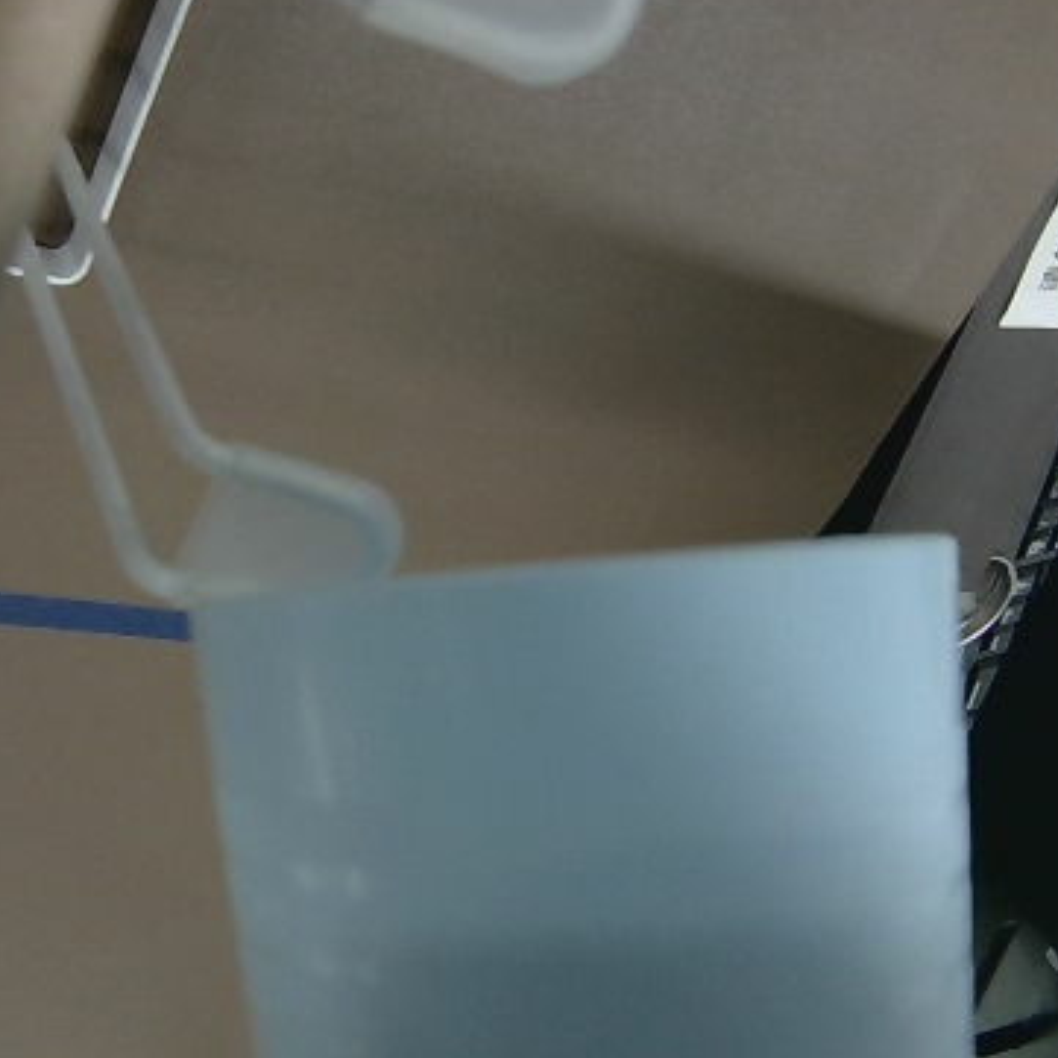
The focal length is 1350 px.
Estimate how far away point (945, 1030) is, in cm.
11.3
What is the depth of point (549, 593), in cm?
9.8
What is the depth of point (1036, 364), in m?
0.509
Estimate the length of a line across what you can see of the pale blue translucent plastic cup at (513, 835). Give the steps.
Actual size ≈ 6.4 cm
Edge pixels: (221, 835), (965, 835)
Size in the image = 965 − 221 = 744 px
